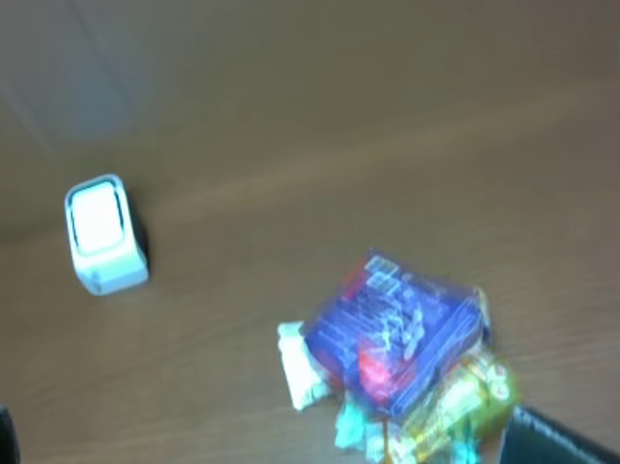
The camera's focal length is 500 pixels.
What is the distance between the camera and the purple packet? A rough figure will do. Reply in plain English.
It's 438 millimeters away.

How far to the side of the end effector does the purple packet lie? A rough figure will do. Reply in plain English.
It's 117 millimeters to the right.

